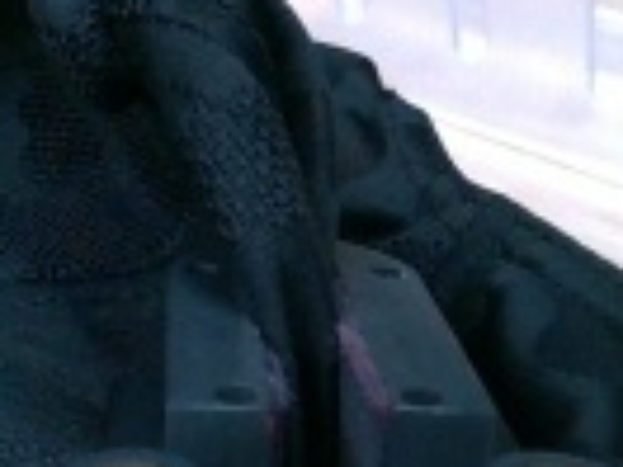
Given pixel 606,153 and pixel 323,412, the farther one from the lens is pixel 606,153.
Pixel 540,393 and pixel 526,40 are 18.3 centimeters apart.
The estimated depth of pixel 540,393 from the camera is 9.8 centimeters.
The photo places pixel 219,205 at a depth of 9.6 centimeters.
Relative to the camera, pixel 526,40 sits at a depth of 26.7 centimeters.
